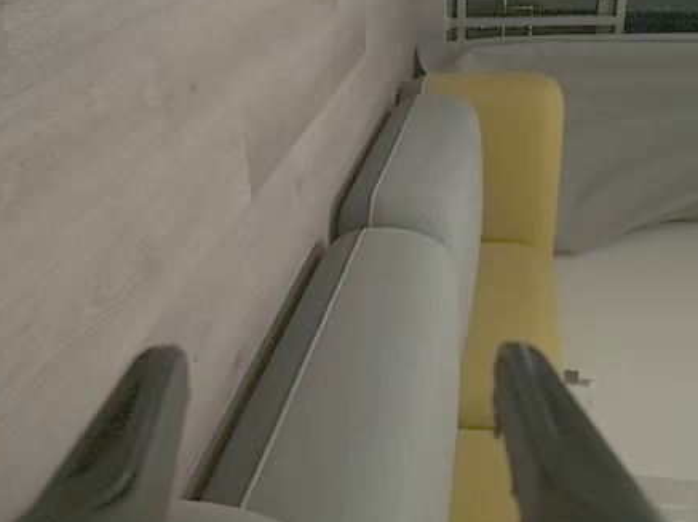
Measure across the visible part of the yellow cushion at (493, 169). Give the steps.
Real size ≈ 67.9 cm
Endpoints: (493, 72), (493, 240)
Apparent size = 240 - 72 = 168 px
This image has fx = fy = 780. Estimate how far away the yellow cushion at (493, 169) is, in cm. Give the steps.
Distance from the camera = focal length × real size / apparent size = 780 × 67.9 / 168 = 315.3 cm
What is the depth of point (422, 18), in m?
3.828
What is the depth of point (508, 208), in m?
3.196
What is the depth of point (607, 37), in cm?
372.4
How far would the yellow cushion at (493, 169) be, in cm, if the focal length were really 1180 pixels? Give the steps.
Distance from the camera = focal length × real size / apparent size = 1180 × 67.9 / 168 = 476.9 cm
